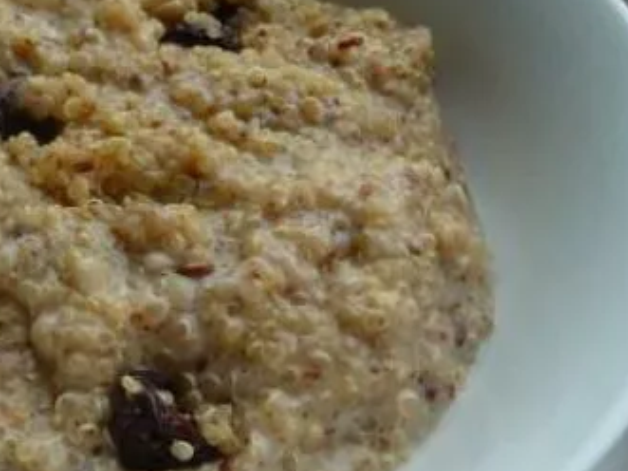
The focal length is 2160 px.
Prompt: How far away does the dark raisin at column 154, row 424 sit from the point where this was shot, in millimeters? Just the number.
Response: 294

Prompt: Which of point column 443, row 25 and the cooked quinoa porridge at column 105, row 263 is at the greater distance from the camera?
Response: point column 443, row 25

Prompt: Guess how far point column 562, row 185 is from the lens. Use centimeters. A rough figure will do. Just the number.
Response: 34

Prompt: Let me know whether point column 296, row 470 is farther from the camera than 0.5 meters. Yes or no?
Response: no

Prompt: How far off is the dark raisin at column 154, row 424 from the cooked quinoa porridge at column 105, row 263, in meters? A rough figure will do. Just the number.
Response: 0.03

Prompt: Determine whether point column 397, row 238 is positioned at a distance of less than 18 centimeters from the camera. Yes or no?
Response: no

